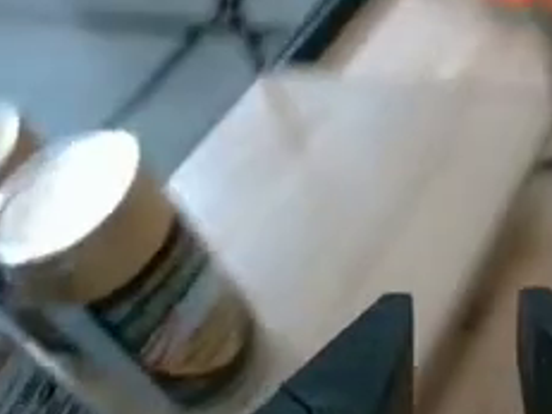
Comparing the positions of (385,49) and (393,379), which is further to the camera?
(385,49)

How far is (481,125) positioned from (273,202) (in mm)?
111

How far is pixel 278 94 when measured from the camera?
0.465 meters

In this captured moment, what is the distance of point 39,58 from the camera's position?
2.833m

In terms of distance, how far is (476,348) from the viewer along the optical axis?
342mm

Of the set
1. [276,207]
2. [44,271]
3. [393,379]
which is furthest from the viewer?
[276,207]

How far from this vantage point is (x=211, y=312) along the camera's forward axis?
11.38 inches

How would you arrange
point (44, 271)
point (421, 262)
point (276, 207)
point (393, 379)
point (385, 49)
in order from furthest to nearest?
point (385, 49) > point (276, 207) > point (421, 262) > point (44, 271) > point (393, 379)

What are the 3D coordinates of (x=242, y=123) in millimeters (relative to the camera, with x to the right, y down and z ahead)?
(-18, -49, 460)

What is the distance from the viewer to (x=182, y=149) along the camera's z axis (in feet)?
6.773

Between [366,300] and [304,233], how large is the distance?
0.188 ft

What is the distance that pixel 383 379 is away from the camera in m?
0.075

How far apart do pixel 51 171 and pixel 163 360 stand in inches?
3.02

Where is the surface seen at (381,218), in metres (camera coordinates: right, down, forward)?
(0.049, 0.006, 0.357)

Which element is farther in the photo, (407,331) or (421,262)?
(421,262)

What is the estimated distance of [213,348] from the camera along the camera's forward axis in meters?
0.294

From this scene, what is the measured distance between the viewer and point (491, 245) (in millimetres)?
325

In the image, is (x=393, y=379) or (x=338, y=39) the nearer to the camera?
(x=393, y=379)

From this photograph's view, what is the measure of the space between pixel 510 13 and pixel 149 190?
336mm

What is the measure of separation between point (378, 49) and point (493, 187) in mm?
221

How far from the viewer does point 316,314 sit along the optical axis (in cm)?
33.4

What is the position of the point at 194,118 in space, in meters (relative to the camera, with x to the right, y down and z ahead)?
(-0.213, -0.241, 2.150)

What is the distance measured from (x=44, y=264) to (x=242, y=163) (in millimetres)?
195
